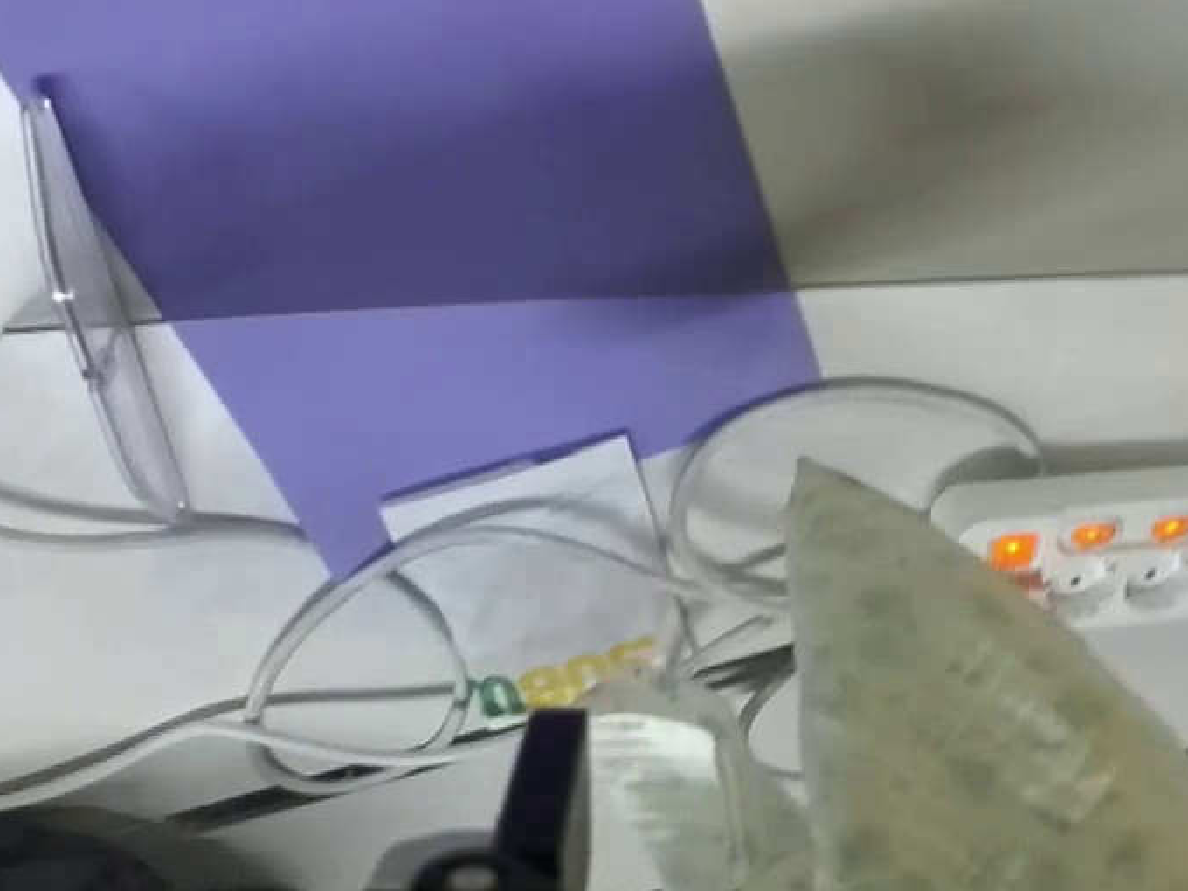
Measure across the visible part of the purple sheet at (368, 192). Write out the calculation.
Actual span ≈ 25.7 cm
Endpoints: (139, 276), (719, 65)
Apparent span = √((719 − 139)² + (276 − 65)²) = 617 px
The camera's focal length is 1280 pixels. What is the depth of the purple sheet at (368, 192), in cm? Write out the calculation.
Depth = focal length × actual span / apparent span = 1280 × 25.7 / 617 = 53.3 cm
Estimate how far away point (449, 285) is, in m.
0.559
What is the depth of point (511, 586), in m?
0.654
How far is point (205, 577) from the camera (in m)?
0.635
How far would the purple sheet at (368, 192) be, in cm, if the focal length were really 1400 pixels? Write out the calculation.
Depth = focal length × actual span / apparent span = 1400 × 25.7 / 617 = 58.3 cm
